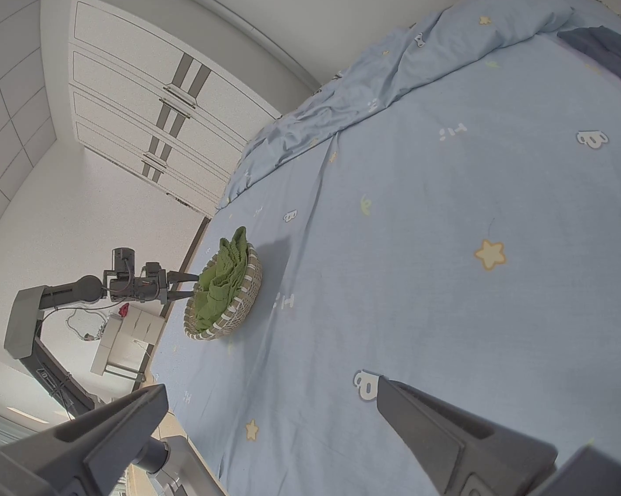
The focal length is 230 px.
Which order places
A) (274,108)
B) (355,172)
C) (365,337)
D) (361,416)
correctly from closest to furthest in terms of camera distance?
(361,416), (365,337), (355,172), (274,108)

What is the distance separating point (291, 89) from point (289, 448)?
1.711 metres

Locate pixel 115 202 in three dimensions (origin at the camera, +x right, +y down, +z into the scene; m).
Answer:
(-2.744, -0.748, 2.511)

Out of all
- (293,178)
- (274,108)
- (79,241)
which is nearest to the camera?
(293,178)

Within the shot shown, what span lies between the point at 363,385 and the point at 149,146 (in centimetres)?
216.9

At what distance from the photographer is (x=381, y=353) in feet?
0.833

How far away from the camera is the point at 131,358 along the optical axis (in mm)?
2337

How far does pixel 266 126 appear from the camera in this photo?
4.036 feet

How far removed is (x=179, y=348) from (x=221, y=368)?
1.182 ft

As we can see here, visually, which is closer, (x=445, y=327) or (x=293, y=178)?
(x=445, y=327)

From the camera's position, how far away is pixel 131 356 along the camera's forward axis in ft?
7.680

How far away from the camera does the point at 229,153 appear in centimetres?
154.6

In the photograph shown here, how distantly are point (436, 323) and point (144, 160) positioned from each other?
7.843 ft

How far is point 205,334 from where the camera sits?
42.5 cm

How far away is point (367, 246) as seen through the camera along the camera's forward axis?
14.22 inches

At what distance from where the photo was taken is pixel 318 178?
0.578 meters

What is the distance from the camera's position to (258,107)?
3.912 ft

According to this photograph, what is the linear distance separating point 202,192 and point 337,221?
1990 mm

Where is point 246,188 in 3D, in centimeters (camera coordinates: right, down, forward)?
(-29.7, -28.9, 104.7)

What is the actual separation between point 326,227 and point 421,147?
234 millimetres

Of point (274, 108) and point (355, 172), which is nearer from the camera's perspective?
point (355, 172)

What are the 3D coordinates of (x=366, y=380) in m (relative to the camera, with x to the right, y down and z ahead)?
(0.073, 0.156, 0.245)

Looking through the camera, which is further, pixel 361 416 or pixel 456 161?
pixel 456 161
